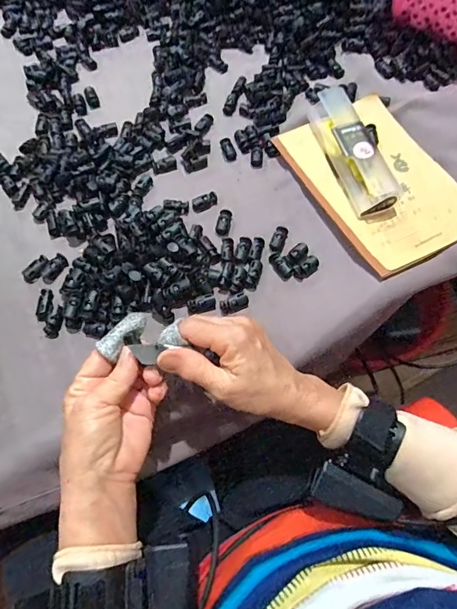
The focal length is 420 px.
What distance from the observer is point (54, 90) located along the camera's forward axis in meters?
0.518

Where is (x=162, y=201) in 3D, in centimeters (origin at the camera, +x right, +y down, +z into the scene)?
(-7.0, -11.0, 45.1)

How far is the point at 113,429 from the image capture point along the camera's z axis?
309 millimetres

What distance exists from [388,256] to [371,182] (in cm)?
7.9

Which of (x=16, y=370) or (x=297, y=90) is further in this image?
(x=297, y=90)

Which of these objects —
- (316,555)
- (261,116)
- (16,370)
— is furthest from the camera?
(261,116)

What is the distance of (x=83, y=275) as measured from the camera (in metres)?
0.397

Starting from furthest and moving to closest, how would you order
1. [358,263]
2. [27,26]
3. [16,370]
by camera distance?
[27,26]
[358,263]
[16,370]

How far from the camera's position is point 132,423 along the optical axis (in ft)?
1.100

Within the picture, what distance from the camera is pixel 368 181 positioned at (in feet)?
1.399

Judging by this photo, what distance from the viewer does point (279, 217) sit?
1.464 ft

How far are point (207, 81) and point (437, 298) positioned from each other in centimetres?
43.5

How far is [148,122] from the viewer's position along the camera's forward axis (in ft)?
1.637

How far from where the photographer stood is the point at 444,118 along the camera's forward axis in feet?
1.589

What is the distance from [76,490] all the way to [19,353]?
0.154 m

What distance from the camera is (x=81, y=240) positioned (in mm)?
434

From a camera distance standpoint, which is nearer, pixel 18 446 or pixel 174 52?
pixel 18 446

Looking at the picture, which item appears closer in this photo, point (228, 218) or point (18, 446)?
point (18, 446)

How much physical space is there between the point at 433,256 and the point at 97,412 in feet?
1.149

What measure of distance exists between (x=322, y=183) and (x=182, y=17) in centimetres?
32.1

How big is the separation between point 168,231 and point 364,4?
1.344ft

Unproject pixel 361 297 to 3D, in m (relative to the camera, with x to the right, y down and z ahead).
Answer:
(0.130, -0.007, 0.406)

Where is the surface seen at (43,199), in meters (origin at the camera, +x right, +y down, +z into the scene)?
(-0.198, -0.112, 0.452)
